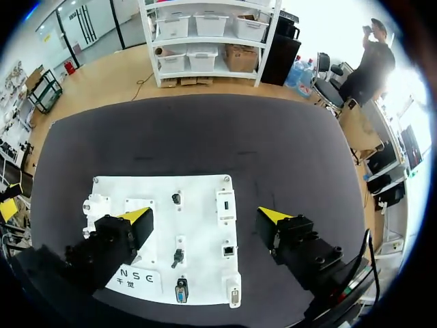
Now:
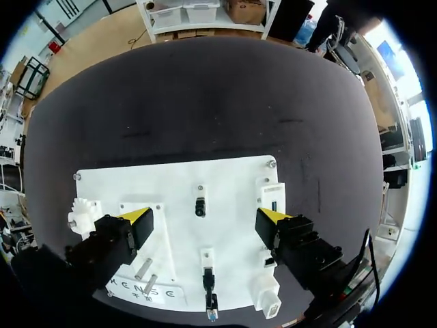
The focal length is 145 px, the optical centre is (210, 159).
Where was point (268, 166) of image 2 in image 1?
[224, 181]
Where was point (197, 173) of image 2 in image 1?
[178, 183]
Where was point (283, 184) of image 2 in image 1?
[232, 191]
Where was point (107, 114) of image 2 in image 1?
[123, 141]
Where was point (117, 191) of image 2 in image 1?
[124, 191]
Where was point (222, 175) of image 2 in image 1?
[194, 185]
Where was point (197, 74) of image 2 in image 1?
[185, 122]
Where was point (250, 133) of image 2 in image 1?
[215, 161]
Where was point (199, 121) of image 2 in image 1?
[183, 152]
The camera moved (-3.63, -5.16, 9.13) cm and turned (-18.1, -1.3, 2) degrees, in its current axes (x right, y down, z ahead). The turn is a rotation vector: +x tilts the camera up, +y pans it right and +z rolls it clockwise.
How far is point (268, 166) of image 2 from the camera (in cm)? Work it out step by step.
In image 1: (224, 181)
Lens distortion: small
Corrected for the turn = (224, 181) rotated by (18.1, 1.3, -2) degrees = (227, 134)
Parallax in x = 227 - 268 = -41 px
Pixels from centre = 227 - 210 = 17 px
Depth = (focal length * move right - pixels from centre * move ahead) / parallax = (145 * (-3.63) - 17 * 9.13) / (-41) = (-526.35 - 155.21) / (-41) = -681.56 / (-41) = 16.6 cm
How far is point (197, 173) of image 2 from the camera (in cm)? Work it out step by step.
In image 1: (178, 183)
Lens distortion: small
Corrected for the turn = (178, 183) rotated by (18.1, 1.3, -2) degrees = (182, 138)
Parallax in y = 138 - 173 = -35 px
Pixels from centre = 138 - 159 = -21 px
Depth = (focal length * move down - pixels from centre * move ahead) / parallax = (145 * (-5.16) - (-21) * 9.13) / (-35) = (-748.2 - (-191.73)) / (-35) = -556.47 / (-35) = 15.9 cm
